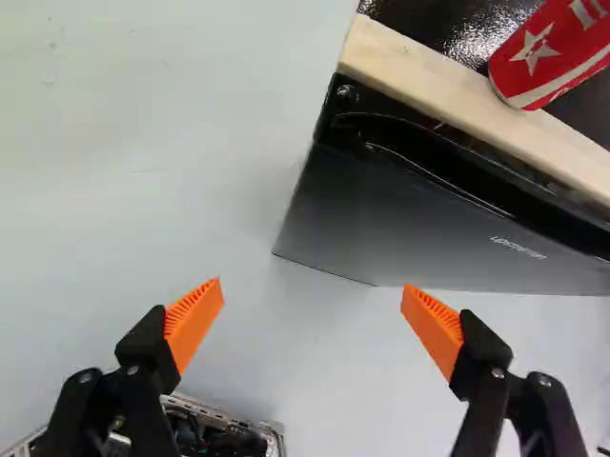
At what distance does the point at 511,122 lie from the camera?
7.11 inches

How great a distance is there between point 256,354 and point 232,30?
4.669ft

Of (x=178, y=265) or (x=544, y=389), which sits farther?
(x=178, y=265)

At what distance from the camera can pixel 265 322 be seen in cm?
84.5

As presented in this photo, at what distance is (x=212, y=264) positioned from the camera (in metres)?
0.84

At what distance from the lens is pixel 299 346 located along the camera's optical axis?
0.86 metres

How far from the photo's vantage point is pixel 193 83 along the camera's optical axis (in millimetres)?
959

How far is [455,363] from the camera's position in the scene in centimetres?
11.6

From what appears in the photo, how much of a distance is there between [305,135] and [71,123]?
0.89m

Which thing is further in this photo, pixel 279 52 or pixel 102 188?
pixel 279 52

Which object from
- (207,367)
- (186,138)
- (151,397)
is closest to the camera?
(151,397)

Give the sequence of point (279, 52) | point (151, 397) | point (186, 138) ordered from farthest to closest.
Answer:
point (279, 52), point (186, 138), point (151, 397)

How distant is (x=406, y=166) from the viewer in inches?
7.01

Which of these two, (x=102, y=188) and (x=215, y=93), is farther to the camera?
(x=215, y=93)

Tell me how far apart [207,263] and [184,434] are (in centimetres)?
52.7

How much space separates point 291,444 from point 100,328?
0.75m

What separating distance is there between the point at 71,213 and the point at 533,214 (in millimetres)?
1174

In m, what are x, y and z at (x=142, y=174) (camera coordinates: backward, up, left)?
(-0.843, 0.236, 0.640)

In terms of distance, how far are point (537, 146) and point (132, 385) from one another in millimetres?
307

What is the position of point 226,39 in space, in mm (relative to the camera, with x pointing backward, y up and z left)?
(-1036, 917, 405)

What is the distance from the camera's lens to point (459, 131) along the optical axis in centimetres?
17.6

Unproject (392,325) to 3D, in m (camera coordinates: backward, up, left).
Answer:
(-0.955, -0.367, -0.327)

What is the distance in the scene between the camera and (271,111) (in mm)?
1017
